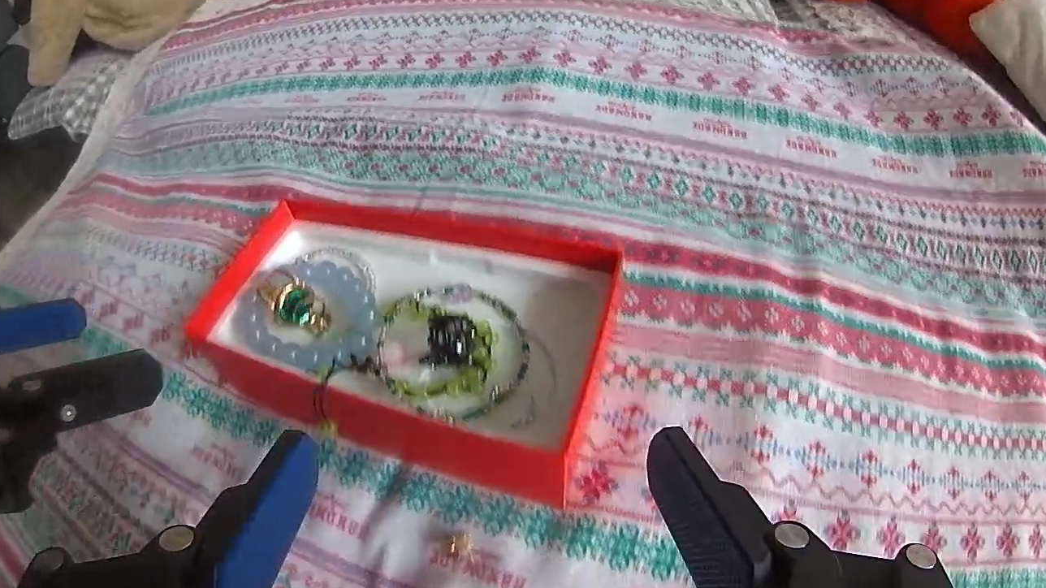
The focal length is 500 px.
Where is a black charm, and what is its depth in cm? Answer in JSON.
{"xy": [451, 334], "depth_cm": 18.8}
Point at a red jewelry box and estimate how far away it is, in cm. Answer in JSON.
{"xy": [497, 462], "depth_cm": 16.8}
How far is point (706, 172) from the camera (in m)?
0.297
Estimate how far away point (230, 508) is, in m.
0.078
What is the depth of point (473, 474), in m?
0.189
